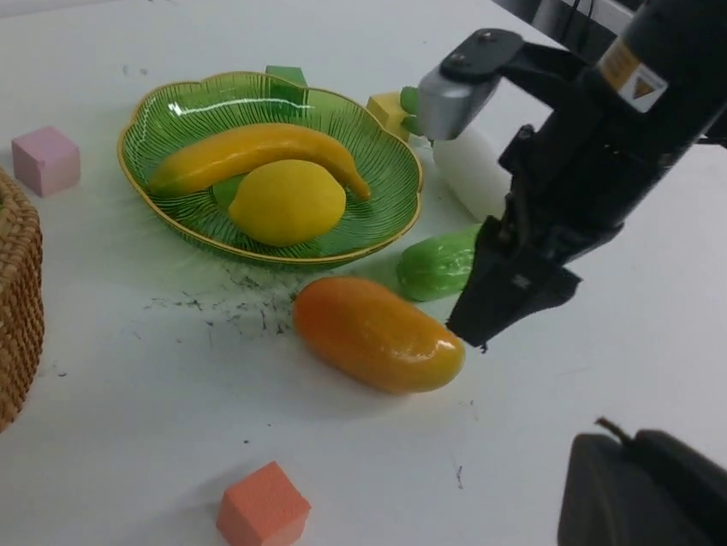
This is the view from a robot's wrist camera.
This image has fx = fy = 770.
**Taking depth into account, what's the distance between the gourd at pixel <439, 262> and point <142, 212>? Round it.**
Close to 23 centimeters.

**Would the gourd at pixel <439, 262> be farther from the viewpoint than point <360, 79>?**
No

**How far does the camera sit from the banana at pixel <247, 150>? Round it.**
I'd say 63 centimeters.

**Say the depth of point <17, 242>. Round it.**
It's 39 centimeters away.

**distance camera the radish at pixel <473, 168>
Round it.**
It's roughly 68 centimeters from the lens.

**Does the plate at pixel <169, 121> lie farther from the camera than the mango at pixel <378, 335>?**
Yes

**Compute the norm of the vector from the plate at pixel <169, 121> to the banana at pixel <247, 150>. Round it.**
Straight line: 8 centimeters.

